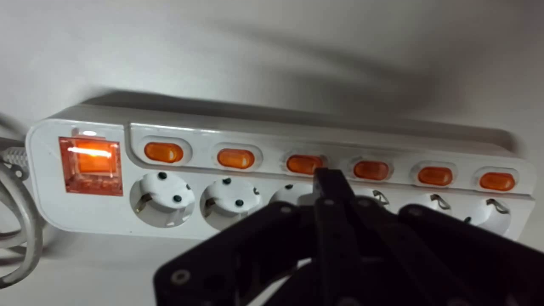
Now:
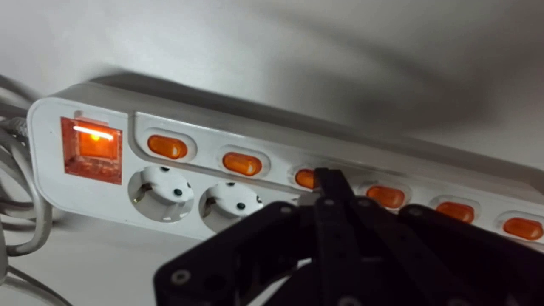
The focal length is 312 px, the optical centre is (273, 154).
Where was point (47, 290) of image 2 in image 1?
out of view
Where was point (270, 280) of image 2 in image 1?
on the gripper
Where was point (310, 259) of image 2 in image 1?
on the gripper
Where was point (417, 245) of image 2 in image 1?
on the gripper
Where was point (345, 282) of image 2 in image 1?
on the gripper
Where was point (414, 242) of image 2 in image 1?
on the gripper
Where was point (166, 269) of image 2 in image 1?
on the gripper
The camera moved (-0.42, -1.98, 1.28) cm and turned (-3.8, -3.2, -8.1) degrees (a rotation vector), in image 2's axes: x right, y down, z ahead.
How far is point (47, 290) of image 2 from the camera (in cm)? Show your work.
Same point in image 1: out of view, so can't triangulate
Estimated depth ≈ 28.3 cm
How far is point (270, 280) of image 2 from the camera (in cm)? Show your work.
Same point in image 1: it moves with the camera, so can't triangulate
Estimated depth ≈ 11.5 cm
